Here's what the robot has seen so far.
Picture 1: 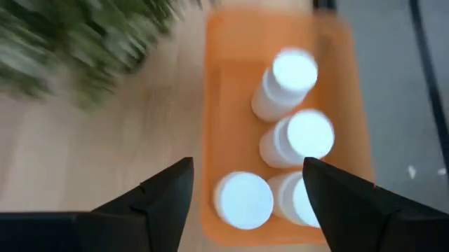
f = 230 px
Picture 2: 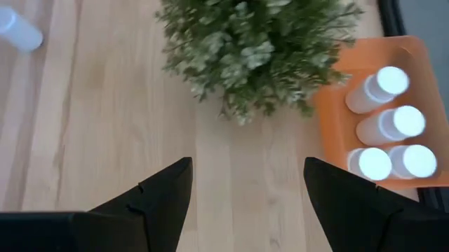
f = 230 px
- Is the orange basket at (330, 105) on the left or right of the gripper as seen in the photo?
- Right
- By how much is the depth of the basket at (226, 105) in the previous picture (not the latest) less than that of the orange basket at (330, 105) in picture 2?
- 6.4 cm
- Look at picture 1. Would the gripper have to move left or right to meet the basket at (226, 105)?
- Left
